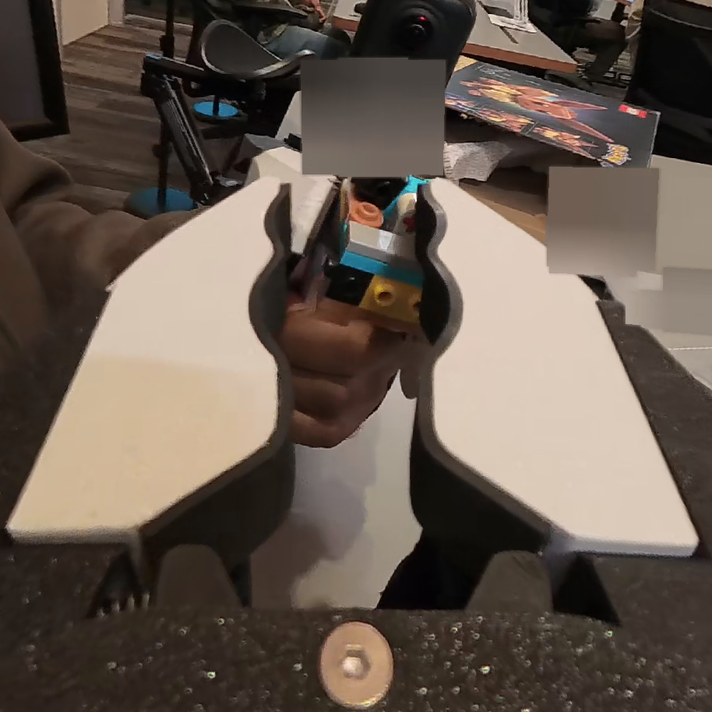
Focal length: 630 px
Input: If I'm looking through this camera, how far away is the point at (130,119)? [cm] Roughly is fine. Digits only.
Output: 264
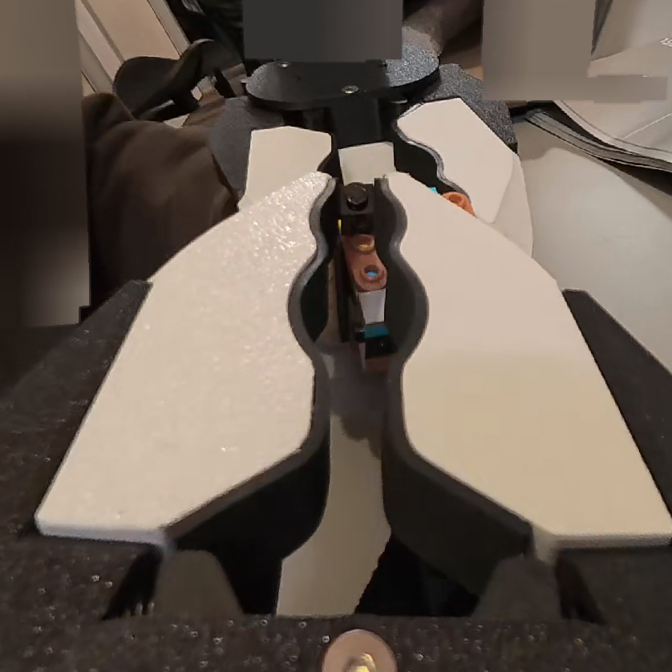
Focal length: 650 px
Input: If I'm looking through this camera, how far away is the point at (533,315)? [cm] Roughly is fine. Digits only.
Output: 9
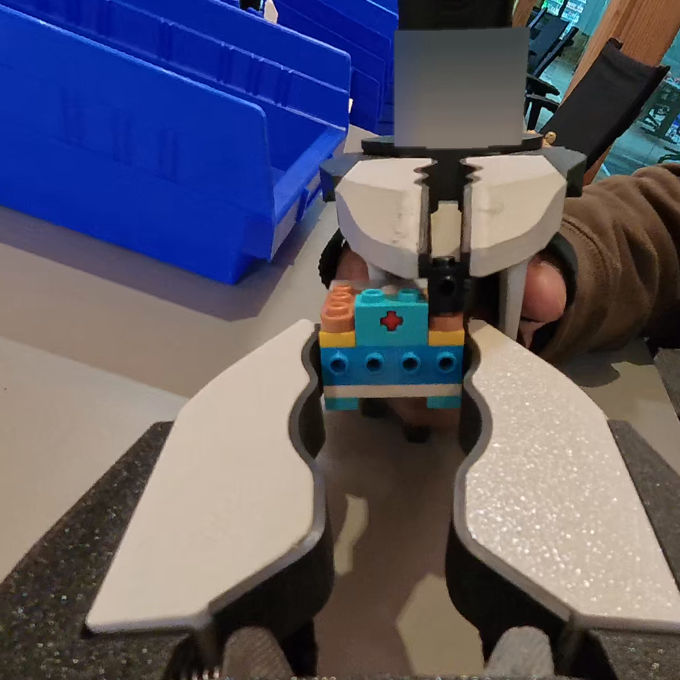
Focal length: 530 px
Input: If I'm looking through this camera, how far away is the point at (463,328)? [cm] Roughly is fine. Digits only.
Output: 12
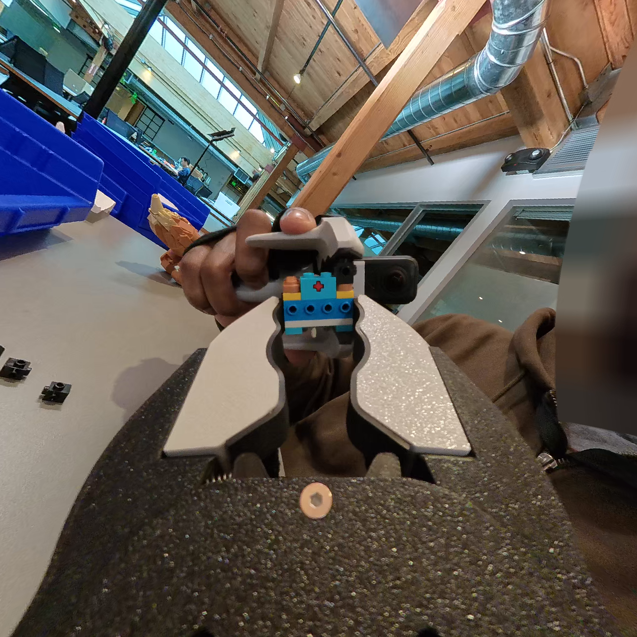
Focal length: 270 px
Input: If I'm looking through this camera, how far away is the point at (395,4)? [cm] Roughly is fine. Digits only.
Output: 165
